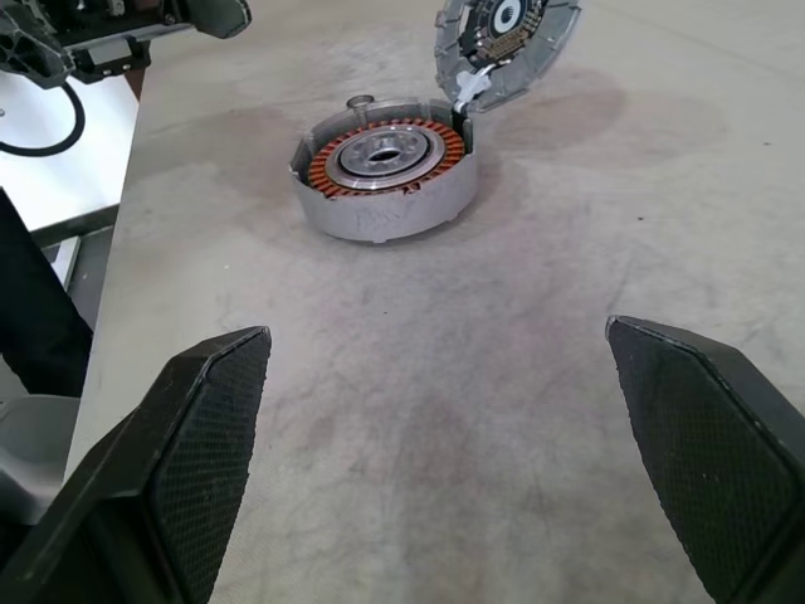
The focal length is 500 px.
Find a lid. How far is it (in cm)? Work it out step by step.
Pixel: (496, 44)
Opposite edges: (435, 56), (556, 56)
Apparent size = 556 - 435 = 121 px
Actual size ≈ 5.8 cm
Depth = focal length · actual size / apparent size = 500 · 5.8 / 121 = 24.0 cm
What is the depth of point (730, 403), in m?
0.065
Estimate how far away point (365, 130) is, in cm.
26.7
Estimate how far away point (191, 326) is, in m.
0.228
